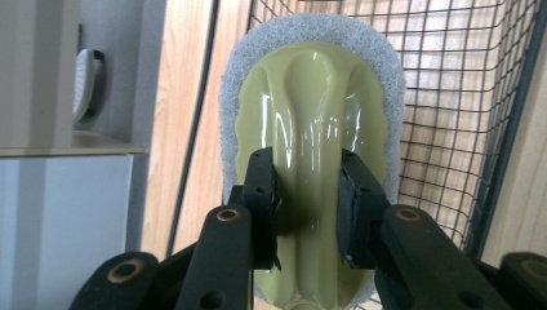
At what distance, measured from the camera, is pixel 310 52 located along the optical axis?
0.088 m

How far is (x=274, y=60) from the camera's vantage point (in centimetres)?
9.1

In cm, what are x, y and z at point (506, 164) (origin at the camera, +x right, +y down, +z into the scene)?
(14.7, 0.6, 17.6)

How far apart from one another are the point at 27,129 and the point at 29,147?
6.7 centimetres

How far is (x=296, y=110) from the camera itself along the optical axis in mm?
88

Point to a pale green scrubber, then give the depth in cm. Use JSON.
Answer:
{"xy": [314, 129], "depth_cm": 8.7}

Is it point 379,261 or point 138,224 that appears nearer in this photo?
point 379,261

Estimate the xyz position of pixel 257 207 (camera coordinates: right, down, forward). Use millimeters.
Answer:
(-4, 14, 76)

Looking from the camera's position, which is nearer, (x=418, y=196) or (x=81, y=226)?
(x=418, y=196)

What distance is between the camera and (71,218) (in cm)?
114.9

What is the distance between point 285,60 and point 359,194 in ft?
0.155

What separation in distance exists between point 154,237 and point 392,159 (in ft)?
1.162

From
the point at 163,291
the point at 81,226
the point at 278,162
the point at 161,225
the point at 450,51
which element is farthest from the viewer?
the point at 81,226

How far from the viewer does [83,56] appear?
5.178ft

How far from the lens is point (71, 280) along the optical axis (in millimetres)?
1187

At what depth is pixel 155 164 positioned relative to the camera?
0.367 metres

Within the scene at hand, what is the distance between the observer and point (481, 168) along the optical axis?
18.3cm

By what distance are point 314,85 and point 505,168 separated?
0.538 ft
